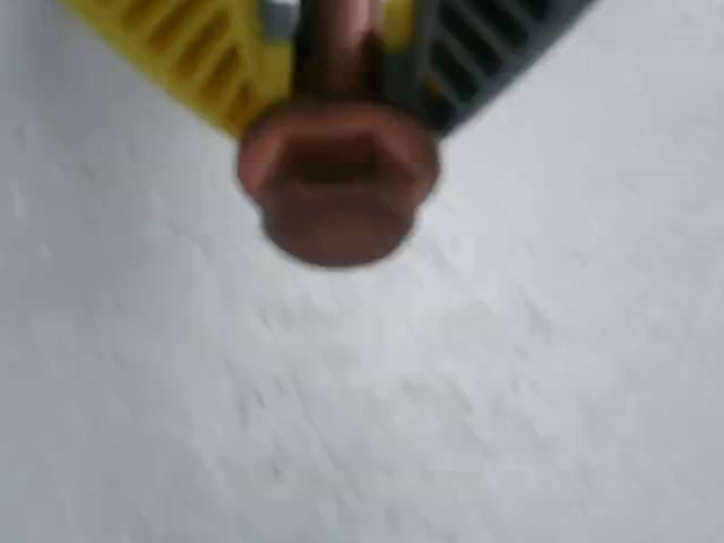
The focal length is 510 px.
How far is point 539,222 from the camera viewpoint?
9.38 inches

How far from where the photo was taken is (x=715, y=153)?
222 mm

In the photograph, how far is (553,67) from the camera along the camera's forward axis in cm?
22.3

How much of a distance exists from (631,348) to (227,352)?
20.1cm

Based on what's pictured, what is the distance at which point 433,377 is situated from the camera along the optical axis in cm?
26.2

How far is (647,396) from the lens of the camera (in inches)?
9.89

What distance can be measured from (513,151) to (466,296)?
0.234 feet

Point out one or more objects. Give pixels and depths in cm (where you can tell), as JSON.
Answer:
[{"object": "white mat", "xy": [373, 419], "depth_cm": 27.2}, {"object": "copper bolt", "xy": [338, 181]}]

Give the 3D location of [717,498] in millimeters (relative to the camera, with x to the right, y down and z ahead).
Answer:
(188, 119, 260)

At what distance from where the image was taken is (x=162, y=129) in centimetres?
25.2

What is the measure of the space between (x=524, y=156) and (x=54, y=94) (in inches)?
9.01

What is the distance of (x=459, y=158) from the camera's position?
23.6cm

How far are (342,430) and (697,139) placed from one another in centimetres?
21.6

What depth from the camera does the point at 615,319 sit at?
0.244 m

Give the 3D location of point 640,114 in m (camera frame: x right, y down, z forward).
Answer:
(0.125, -0.065, 0.222)
